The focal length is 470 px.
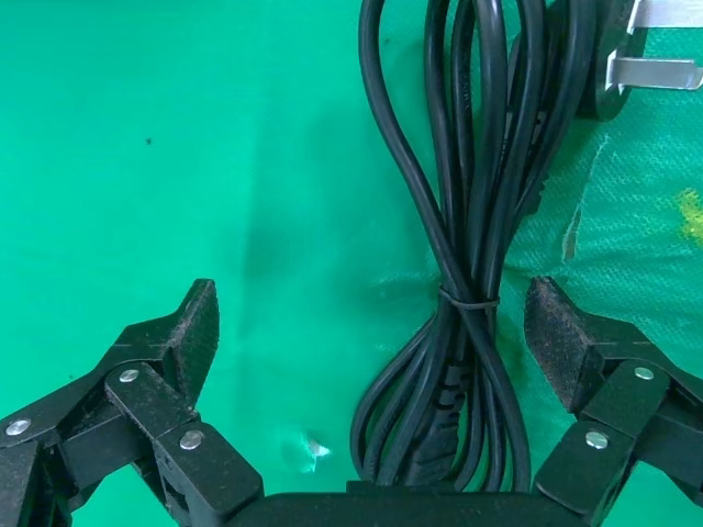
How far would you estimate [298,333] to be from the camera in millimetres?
189

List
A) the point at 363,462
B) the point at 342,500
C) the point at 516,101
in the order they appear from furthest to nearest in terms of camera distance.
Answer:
1. the point at 363,462
2. the point at 516,101
3. the point at 342,500

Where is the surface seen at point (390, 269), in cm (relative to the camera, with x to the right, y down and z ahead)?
(1.4, 0.2, 17.5)

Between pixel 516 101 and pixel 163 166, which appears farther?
pixel 163 166

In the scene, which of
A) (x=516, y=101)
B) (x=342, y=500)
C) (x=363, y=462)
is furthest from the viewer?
(x=363, y=462)

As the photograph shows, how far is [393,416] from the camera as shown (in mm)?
172

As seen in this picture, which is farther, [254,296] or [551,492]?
[254,296]

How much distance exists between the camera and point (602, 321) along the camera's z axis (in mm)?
129

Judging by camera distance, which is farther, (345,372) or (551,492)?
(345,372)

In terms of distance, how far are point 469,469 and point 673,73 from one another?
0.14 metres

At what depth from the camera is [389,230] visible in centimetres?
17.1

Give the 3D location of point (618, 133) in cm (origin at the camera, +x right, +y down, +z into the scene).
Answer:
(8.0, -3.9, 14.5)

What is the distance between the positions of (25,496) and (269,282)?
0.12 metres

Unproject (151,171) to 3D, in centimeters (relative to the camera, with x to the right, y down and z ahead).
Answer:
(-8.2, -3.8, 19.0)

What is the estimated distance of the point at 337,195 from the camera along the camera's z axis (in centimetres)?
17.2

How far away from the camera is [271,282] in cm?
18.7

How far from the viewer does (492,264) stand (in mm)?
141

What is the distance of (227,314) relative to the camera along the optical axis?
195 mm

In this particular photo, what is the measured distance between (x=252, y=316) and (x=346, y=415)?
56mm

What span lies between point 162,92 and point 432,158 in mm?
107

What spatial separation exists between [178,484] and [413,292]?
0.366ft

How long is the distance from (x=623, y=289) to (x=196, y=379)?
0.446 ft

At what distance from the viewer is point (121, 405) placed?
0.10 meters
